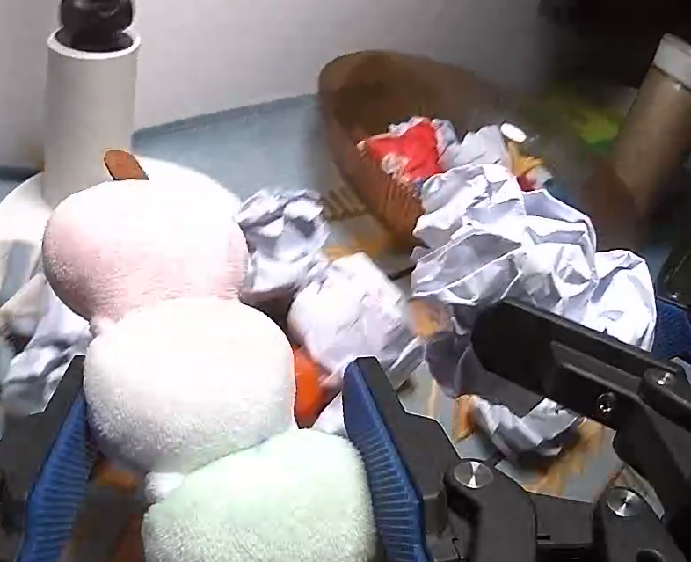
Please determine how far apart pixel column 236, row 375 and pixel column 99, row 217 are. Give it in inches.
1.9in
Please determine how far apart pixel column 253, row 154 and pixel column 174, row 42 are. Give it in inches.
4.3in
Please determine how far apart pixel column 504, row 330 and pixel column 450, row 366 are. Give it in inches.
1.0in
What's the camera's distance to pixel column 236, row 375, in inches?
4.0in
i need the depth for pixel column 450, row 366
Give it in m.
0.149m
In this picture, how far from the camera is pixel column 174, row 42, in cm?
31.7cm
